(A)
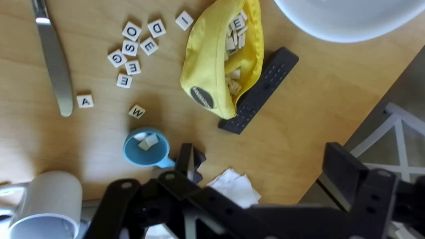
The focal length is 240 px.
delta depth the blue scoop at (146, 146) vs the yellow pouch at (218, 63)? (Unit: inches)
3.5 inches
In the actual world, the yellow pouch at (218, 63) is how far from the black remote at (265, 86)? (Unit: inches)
4.6 inches
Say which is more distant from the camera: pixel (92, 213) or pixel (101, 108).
pixel (92, 213)
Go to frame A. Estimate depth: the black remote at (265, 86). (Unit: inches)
16.2 inches
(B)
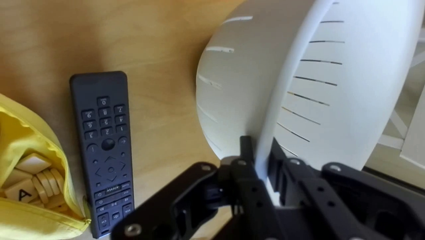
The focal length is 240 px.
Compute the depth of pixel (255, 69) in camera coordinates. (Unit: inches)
6.3 inches
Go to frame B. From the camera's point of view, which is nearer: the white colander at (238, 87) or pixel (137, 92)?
the white colander at (238, 87)
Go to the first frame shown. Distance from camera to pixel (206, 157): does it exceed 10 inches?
yes
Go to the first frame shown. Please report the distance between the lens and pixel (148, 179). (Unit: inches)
18.8 inches
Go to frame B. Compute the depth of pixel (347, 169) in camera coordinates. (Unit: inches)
4.7 inches
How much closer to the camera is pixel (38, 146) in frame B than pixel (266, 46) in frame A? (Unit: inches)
7.8 inches
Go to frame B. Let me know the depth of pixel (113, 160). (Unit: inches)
9.5 inches
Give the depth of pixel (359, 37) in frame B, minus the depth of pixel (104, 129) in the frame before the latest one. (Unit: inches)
-5.1 inches
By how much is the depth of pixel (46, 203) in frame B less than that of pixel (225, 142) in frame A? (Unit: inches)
10.5 inches
